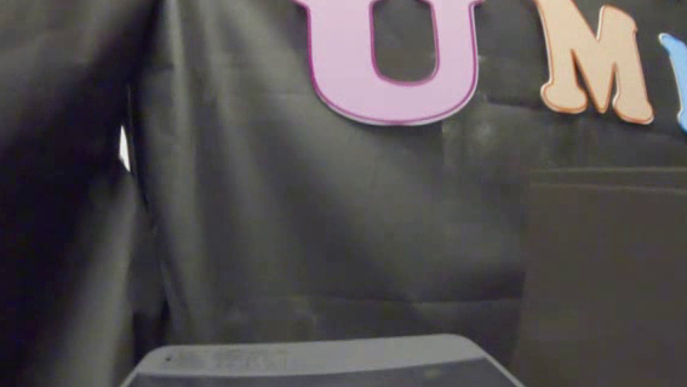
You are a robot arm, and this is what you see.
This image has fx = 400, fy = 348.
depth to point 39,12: 238 millimetres.
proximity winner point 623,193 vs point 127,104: Point 623,193.
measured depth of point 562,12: 587 millimetres.
